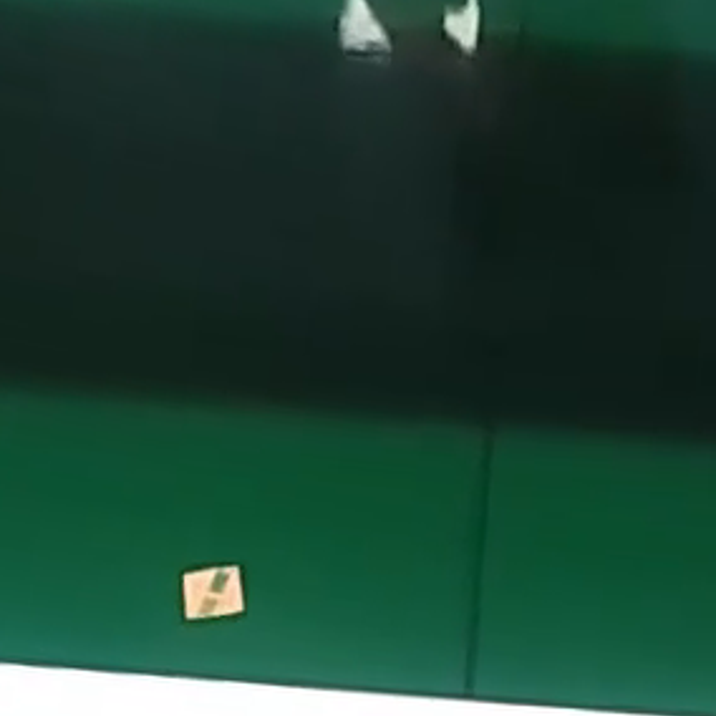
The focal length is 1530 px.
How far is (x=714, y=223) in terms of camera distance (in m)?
1.18

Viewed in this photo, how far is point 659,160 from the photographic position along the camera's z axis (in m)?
1.16

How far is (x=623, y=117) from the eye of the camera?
115.2cm

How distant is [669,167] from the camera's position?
1160mm

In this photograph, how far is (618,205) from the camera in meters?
1.16

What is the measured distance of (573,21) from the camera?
1.34 meters

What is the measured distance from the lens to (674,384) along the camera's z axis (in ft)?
3.92
